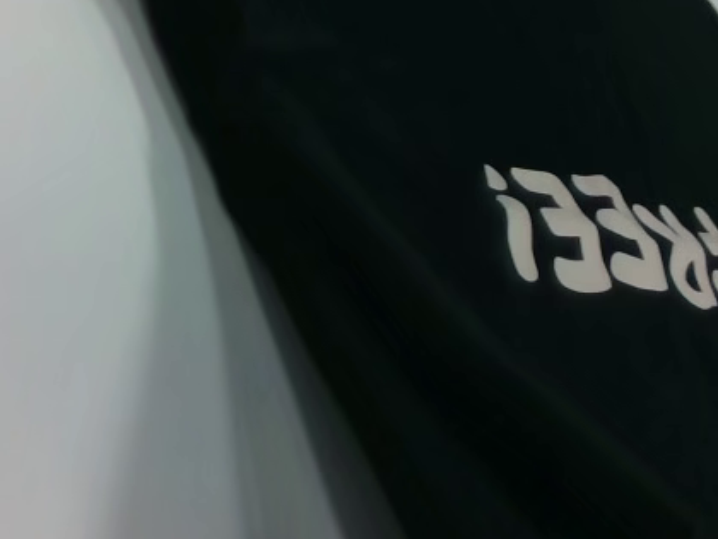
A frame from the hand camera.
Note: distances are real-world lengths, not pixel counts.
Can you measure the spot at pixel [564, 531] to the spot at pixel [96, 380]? 5.2 inches
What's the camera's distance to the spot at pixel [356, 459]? 10.4 inches
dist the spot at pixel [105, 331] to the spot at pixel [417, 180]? 5.4 inches
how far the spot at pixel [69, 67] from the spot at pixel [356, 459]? 4.9 inches
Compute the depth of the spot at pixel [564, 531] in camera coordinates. 11.0 inches
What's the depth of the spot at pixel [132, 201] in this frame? 10.2 inches
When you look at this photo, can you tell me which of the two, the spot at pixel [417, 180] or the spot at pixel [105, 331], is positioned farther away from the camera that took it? the spot at pixel [417, 180]
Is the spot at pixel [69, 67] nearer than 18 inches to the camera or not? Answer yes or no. yes
